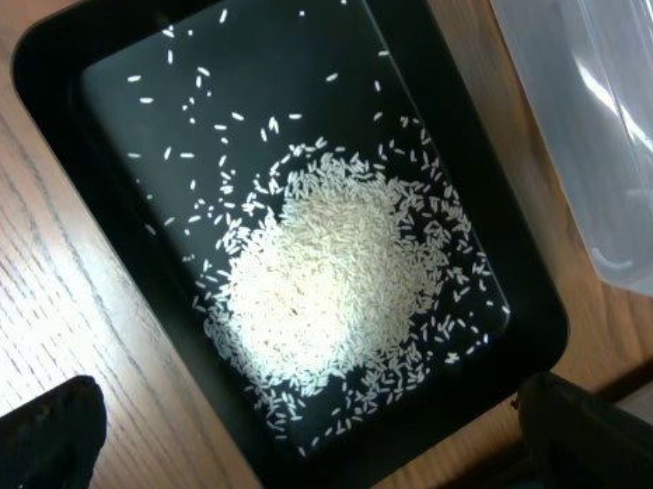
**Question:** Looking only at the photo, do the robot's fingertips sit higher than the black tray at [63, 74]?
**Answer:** no

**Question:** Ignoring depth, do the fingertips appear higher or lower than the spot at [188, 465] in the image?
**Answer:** higher

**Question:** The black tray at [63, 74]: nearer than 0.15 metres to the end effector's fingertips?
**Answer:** no

